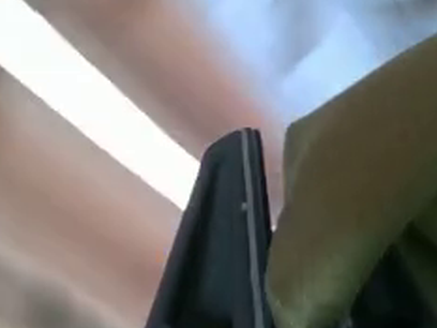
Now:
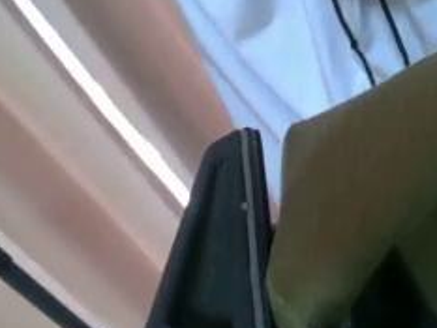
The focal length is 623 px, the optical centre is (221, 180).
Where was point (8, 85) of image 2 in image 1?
[64, 152]
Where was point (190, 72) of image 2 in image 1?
[239, 105]
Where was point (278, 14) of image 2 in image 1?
[323, 33]
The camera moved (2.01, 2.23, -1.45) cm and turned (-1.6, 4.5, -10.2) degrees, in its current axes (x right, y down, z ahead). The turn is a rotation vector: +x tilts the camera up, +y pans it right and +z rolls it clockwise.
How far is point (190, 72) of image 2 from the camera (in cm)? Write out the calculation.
Match in image 1: (239, 105)
Lens distortion: small
With the camera's turn undone = (239, 105) rotated by (1.6, -4.5, 10.2) degrees = (205, 87)
Shift in x = 205 − 190 = 15 px
Pixels from centre = 205 − 221 = -16 px
Depth = (focal length × move right − pixels from centre × move ahead) ÷ shift = (623 × 2.01 − (-16) × (-1.45)) ÷ 15 = (1252.23 − 23.2) ÷ 15 = 1229.03 ÷ 15 = 81.9 cm
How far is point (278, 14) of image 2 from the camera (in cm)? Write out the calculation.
Match in image 1: (323, 33)
Lens distortion: small
With the camera's turn undone = (323, 33) rotated by (1.6, -4.5, 10.2) degrees = (300, 32)
Shift in x = 300 − 278 = 22 px
Pixels from centre = 300 − 221 = 79 px
Depth = (focal length × move right − pixels from centre × move ahead) ÷ shift = (623 × 2.01 − 79 × (-1.45)) ÷ 22 = (1252.23 − (-114.55)) ÷ 22 = 1366.78 ÷ 22 = 62.1 cm
